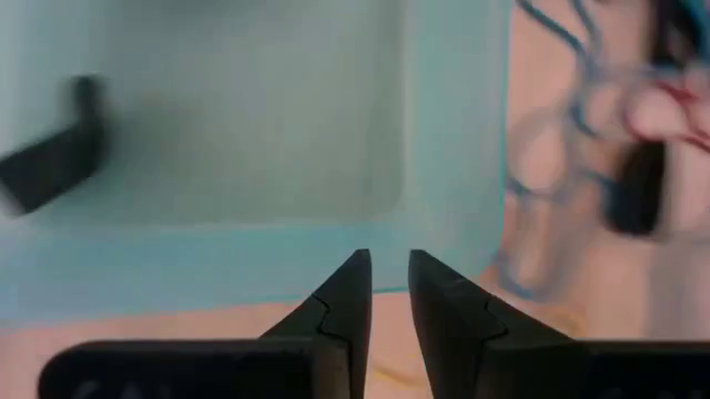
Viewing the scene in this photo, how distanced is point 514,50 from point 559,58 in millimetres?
27

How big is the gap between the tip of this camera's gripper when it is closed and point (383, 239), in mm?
63

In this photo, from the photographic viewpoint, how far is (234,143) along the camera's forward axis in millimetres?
155

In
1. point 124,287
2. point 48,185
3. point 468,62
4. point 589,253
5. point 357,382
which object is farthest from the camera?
point 589,253

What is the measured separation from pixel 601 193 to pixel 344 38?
0.531 ft

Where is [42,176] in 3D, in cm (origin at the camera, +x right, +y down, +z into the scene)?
(-11.3, -0.9, 12.7)

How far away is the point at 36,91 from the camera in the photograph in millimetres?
138

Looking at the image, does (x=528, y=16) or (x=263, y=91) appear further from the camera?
(x=528, y=16)

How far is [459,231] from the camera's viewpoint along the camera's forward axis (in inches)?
7.13

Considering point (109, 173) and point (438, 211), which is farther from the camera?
point (438, 211)

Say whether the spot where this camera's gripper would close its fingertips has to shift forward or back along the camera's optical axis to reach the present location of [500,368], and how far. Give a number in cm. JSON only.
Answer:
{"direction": "back", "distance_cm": 5.7}

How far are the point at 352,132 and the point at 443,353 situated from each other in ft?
0.369

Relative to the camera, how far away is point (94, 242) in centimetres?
14.6

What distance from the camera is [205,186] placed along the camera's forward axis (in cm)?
15.4

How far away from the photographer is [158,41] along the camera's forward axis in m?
0.146

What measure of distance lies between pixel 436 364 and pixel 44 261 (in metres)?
0.157

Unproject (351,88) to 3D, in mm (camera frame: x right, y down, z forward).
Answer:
(-3, -52, 164)

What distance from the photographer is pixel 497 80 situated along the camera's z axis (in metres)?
0.179

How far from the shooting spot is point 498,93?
180mm

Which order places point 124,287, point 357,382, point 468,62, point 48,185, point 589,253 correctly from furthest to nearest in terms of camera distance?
point 589,253, point 468,62, point 124,287, point 48,185, point 357,382

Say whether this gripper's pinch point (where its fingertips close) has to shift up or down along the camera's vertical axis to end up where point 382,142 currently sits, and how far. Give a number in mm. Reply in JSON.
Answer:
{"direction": "up", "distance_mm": 47}

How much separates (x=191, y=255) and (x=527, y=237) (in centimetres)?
16.6

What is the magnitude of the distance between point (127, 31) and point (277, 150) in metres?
0.075

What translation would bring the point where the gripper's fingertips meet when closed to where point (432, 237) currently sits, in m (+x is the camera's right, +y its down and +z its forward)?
(0.027, -0.002, 0.069)

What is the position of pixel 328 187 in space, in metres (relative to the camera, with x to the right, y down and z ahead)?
(-0.013, -0.007, 0.165)

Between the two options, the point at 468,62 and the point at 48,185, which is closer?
the point at 48,185

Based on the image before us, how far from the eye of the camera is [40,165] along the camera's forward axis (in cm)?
12.6
